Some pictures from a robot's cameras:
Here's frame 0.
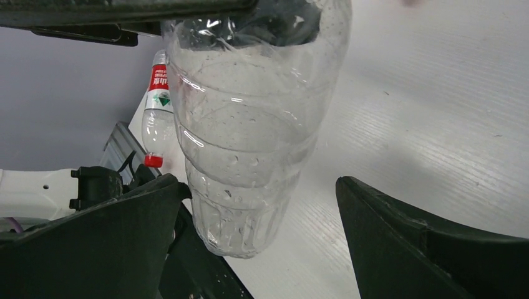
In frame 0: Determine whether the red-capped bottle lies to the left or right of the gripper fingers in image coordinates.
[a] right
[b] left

[b]

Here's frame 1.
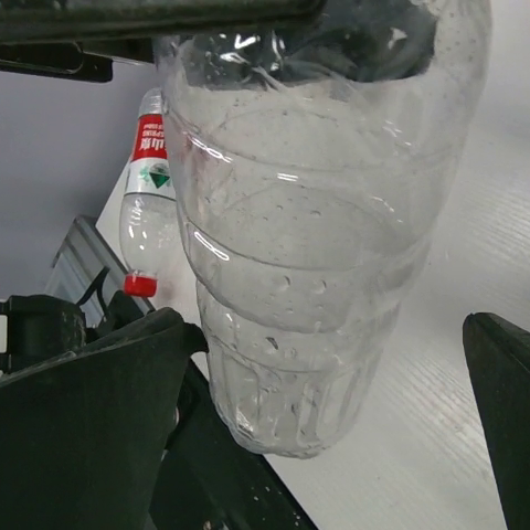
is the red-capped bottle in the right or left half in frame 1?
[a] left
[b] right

[a]

